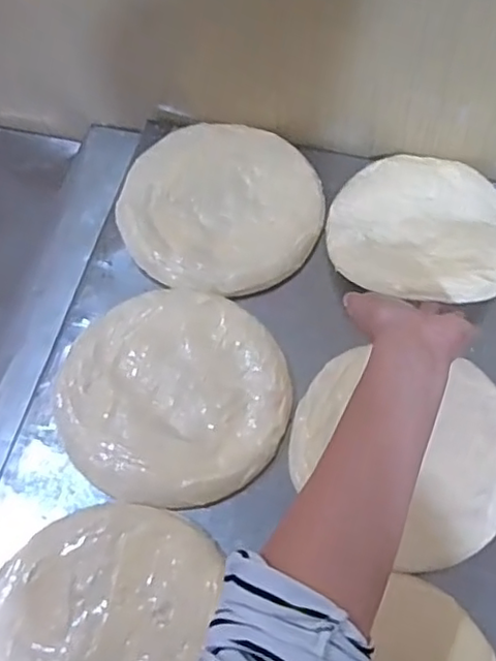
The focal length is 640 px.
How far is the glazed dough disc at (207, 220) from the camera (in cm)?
65.7
